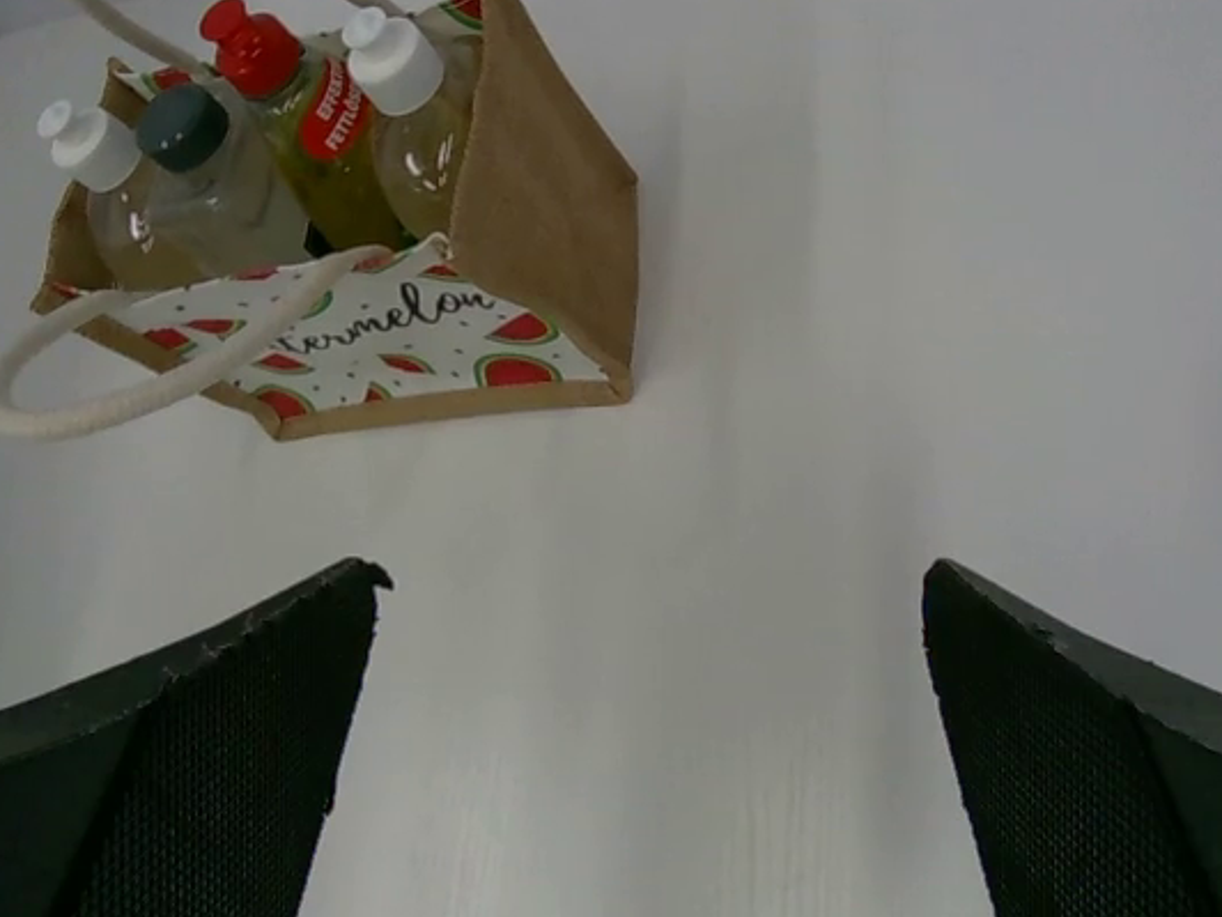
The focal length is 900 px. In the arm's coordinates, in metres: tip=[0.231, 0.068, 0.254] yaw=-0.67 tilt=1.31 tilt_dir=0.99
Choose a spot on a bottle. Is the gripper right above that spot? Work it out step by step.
Bottle: pixel (223, 203)
Spot straight below the gripper: (847, 736)
Error right in the picture ≈ -0.216 m
Error up in the picture ≈ 0.200 m
Picture right, in the arm's axes = (cos(yaw), sin(yaw)) = (cos(-0.67), sin(-0.67)) = (0.784, -0.621)
Picture up, in the arm's axes = (-sin(yaw), cos(yaw)) = (0.621, 0.784)
Move = error right · picture right + error up · picture up = -0.216 · (0.784, -0.621) + 0.200 · (0.621, 0.784) = (-0.045, 0.291) m
Goal = tip + move = (0.231, 0.068) + (-0.045, 0.291) = (0.186, 0.359) m
Length of the move = √((-0.045)² + 0.291²) = 0.294 m
Lined up (within 0.02 m)? 0.294 ≥ 0.02, so no
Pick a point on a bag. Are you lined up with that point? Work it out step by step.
Bag: pixel (506, 316)
Spot straight below the gripper: (847, 736)
Error right in the picture ≈ -0.121 m
Error up in the picture ≈ 0.170 m
Picture right, in the arm's axes = (cos(yaw), sin(yaw)) = (cos(-0.67), sin(-0.67)) = (0.784, -0.621)
Picture up, in the arm's axes = (-sin(yaw), cos(yaw)) = (0.621, 0.784)
Move = error right · picture right + error up · picture up = -0.121 · (0.784, -0.621) + 0.170 · (0.621, 0.784) = (0.011, 0.208) m
Goal = tip + move = (0.231, 0.068) + (0.011, 0.208) = (0.242, 0.276) m
Length of the move = √(0.011² + 0.208²) = 0.208 m
Lined up (within 0.02 m)? 0.208 ≥ 0.02, so no
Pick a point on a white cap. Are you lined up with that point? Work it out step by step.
White cap: pixel (393, 63)
Spot straight below the gripper: (847, 736)
Error right in the picture ≈ -0.119 m
Error up in the picture ≈ 0.216 m
Picture right, in the arm's axes = (cos(yaw), sin(yaw)) = (cos(-0.67), sin(-0.67)) = (0.784, -0.621)
Picture up, in the arm's axes = (-sin(yaw), cos(yaw)) = (0.621, 0.784)
Move = error right · picture right + error up · picture up = -0.119 · (0.784, -0.621) + 0.216 · (0.621, 0.784) = (0.041, 0.243) m
Goal = tip + move = (0.231, 0.068) + (0.041, 0.243) = (0.272, 0.311) m
Length of the move = √(0.041² + 0.243²) = 0.246 m
Lined up (within 0.02 m)? 0.246 ≥ 0.02, so no
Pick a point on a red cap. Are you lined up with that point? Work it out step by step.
Red cap: pixel (260, 54)
Spot straight below the gripper: (847, 736)
Error right in the picture ≈ -0.168 m
Error up in the picture ≈ 0.224 m
Picture right, in the arm's axes = (cos(yaw), sin(yaw)) = (cos(-0.67), sin(-0.67)) = (0.784, -0.621)
Picture up, in the arm's axes = (-sin(yaw), cos(yaw)) = (0.621, 0.784)
Move = error right · picture right + error up · picture up = -0.168 · (0.784, -0.621) + 0.224 · (0.621, 0.784) = (0.007, 0.280) m
Goal = tip + move = (0.231, 0.068) + (0.007, 0.280) = (0.238, 0.348) m
Length of the move = √(0.007² + 0.280²) = 0.280 m
Lined up (within 0.02 m)? 0.280 ≥ 0.02, so no
